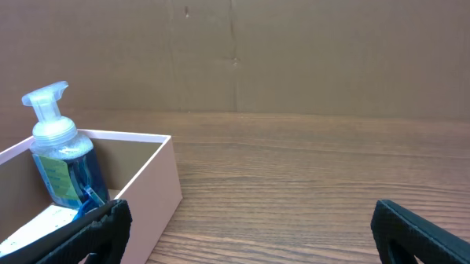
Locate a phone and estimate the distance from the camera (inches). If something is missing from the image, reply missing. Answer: missing
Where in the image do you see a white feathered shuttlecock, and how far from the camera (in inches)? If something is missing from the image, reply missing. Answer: missing
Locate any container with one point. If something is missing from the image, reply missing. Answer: (152, 192)
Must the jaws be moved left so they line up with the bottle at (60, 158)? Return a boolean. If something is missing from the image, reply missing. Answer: True
